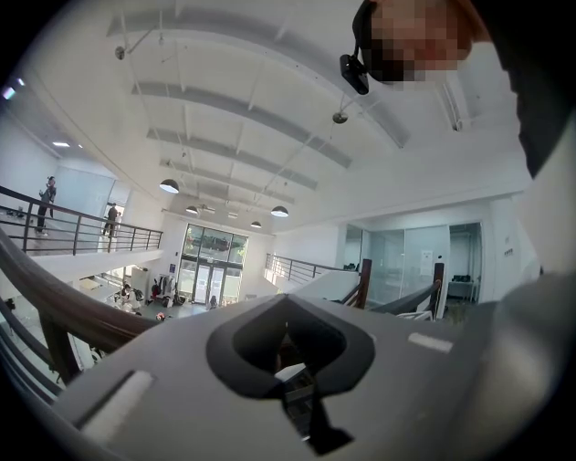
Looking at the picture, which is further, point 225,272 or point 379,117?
point 225,272

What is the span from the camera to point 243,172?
13.356 feet

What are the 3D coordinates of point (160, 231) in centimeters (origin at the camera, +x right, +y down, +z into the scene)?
(-568.8, 6.2, 485.4)

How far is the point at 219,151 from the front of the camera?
10.241 ft

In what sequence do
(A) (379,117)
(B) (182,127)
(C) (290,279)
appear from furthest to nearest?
(C) (290,279) > (B) (182,127) > (A) (379,117)

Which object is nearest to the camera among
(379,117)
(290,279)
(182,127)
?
(379,117)

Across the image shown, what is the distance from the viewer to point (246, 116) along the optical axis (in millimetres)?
2081

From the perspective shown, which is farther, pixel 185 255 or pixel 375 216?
pixel 185 255

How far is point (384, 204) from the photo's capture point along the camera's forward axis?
2.298 metres

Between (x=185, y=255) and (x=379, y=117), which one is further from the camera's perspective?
(x=185, y=255)

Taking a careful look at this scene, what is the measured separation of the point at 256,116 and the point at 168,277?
717.0cm

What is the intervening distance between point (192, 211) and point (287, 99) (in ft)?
16.356

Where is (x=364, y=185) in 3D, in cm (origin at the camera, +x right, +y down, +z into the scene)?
(169.6, -98.6, 275.7)

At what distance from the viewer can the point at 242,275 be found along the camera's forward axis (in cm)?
622.2

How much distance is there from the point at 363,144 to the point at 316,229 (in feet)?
8.794

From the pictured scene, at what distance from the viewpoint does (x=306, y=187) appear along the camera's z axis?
4271mm

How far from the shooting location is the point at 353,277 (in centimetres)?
241.6

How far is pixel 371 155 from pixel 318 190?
1915 mm

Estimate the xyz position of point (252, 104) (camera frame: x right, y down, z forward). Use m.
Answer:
(-0.643, -2.298, 1.948)

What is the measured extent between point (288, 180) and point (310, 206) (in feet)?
3.695

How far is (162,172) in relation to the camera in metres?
3.897

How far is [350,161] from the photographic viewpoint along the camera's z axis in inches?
123.93

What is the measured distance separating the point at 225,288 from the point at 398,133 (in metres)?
8.093
